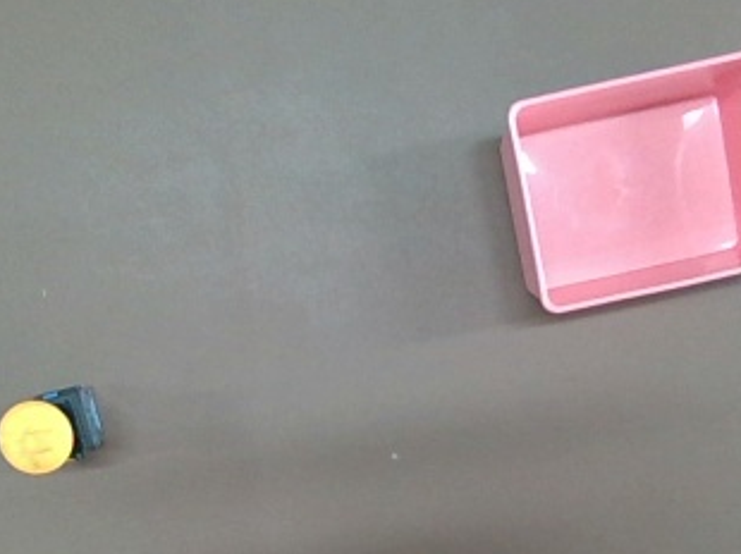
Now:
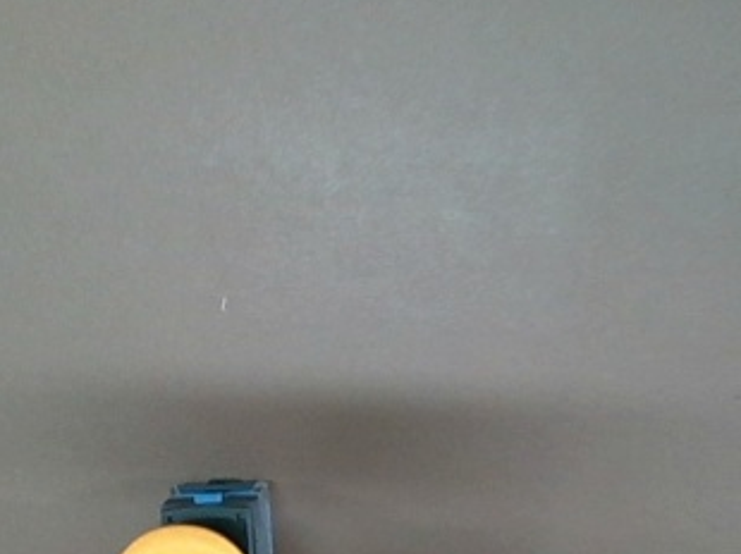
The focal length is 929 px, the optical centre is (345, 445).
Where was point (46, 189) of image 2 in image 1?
out of view
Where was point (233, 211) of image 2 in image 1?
[38, 242]
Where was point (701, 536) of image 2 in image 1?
[333, 370]
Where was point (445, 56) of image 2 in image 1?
[133, 137]
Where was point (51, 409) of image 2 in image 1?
out of view
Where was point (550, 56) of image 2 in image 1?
[189, 126]
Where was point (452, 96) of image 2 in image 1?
[142, 158]
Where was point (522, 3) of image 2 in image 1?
[167, 102]
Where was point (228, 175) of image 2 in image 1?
[31, 223]
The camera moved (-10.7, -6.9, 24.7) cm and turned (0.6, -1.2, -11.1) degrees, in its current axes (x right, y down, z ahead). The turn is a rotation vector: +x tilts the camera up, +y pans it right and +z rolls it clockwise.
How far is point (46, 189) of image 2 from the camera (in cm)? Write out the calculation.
In image 1: out of view, so can't triangulate
Estimated depth ≈ 29.9 cm
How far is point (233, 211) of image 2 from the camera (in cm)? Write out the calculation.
In image 1: (38, 242)
Lens distortion: small
Corrected for the turn = (38, 242) rotated by (-0.6, 1.2, 11.1) degrees = (103, 200)
Parallax in x = 103 - 233 = -130 px
Pixels from centre = 103 - 345 = -242 px
Depth = (focal length × move right - pixels from centre × move ahead) / parallax = (929 × (-10.7) - (-242) × 24.7) / (-130) = (-9940.3 - (-5977.4)) / (-130) = -3962.9 / (-130) = 30.5 cm
